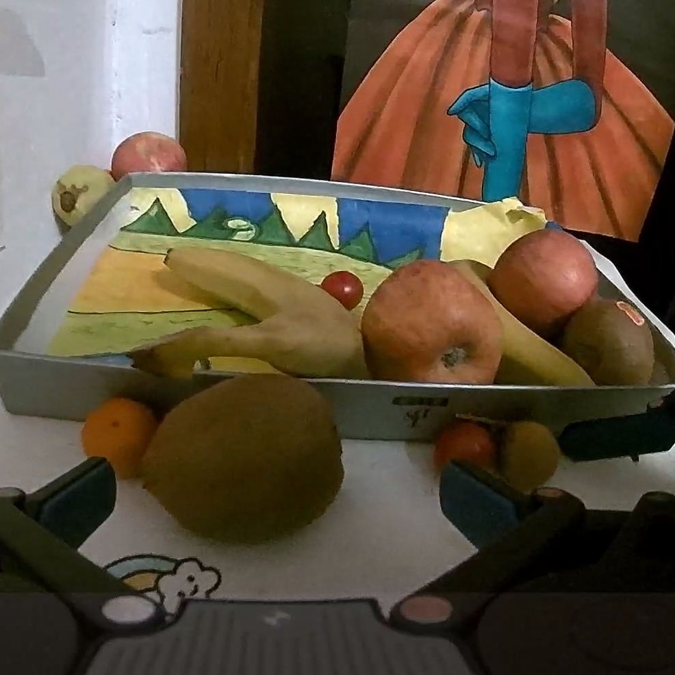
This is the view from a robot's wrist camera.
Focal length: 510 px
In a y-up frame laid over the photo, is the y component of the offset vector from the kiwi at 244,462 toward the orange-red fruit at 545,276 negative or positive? Positive.
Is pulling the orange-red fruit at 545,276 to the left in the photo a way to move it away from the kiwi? No.
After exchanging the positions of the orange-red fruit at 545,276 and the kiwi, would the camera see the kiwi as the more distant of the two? Yes.
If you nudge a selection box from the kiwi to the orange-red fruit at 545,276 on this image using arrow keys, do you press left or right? Right.
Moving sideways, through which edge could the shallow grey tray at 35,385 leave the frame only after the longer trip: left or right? Right.
